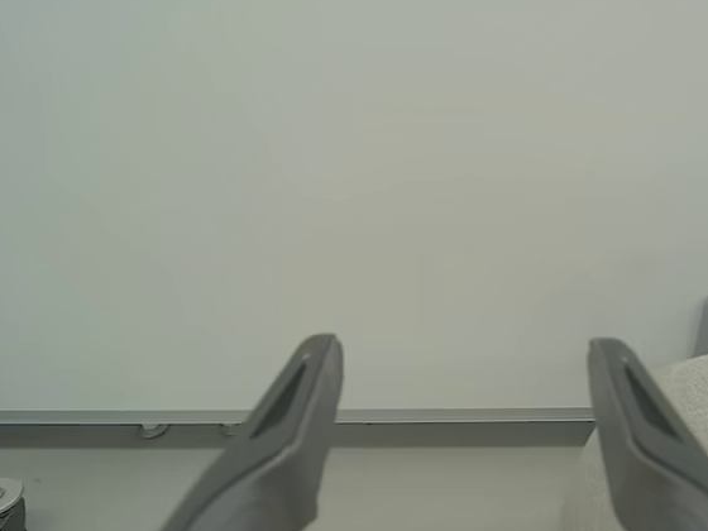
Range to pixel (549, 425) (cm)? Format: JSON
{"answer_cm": 74.9}

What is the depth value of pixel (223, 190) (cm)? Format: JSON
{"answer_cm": 59.9}

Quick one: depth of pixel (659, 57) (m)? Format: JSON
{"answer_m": 0.487}

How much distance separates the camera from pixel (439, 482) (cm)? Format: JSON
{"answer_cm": 69.2}

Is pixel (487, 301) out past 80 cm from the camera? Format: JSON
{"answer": false}

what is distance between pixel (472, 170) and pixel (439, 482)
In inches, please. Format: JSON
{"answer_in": 14.2}

